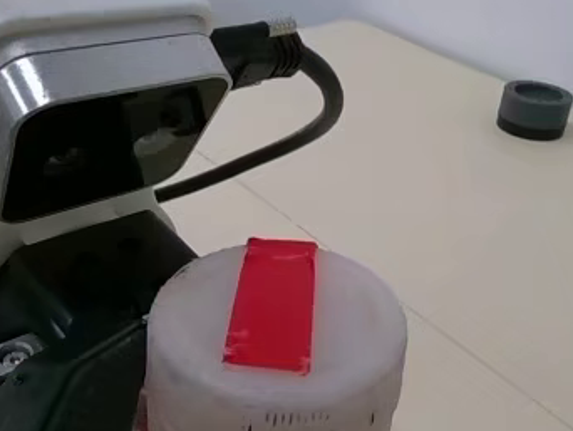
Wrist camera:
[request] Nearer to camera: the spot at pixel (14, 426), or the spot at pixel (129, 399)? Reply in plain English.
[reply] The spot at pixel (14, 426) is nearer.
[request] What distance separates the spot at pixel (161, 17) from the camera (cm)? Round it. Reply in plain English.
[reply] Depth: 12 cm.
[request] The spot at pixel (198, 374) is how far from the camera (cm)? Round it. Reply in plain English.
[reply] The depth is 9 cm.
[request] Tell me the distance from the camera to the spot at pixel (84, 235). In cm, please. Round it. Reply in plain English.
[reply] I'd estimate 16 cm.
